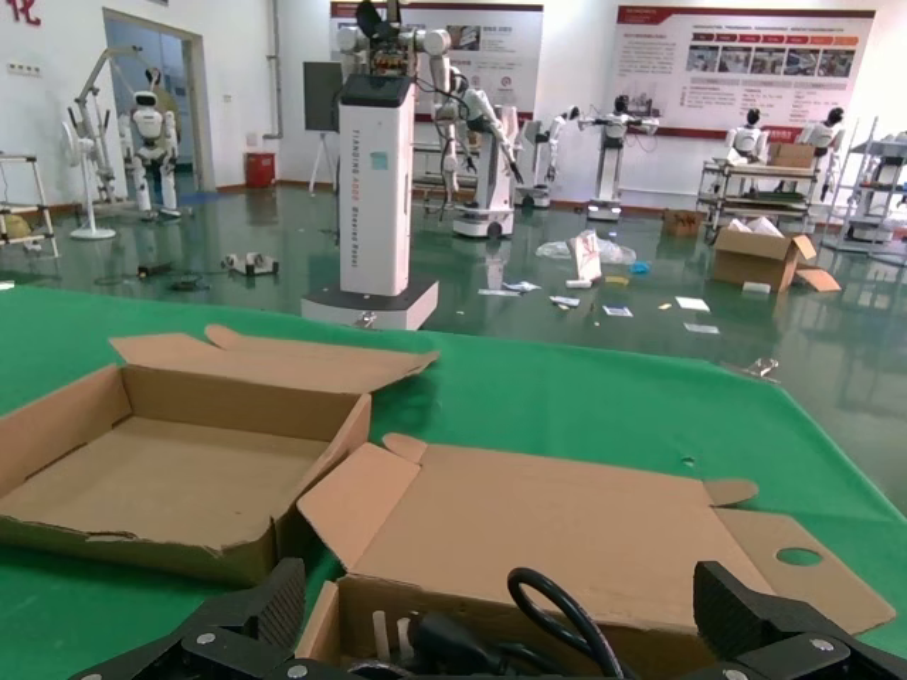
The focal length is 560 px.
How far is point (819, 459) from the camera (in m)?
0.522
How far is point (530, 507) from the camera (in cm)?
39.2
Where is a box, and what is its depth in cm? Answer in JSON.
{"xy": [427, 524], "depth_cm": 35.5}
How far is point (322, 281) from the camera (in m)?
4.019
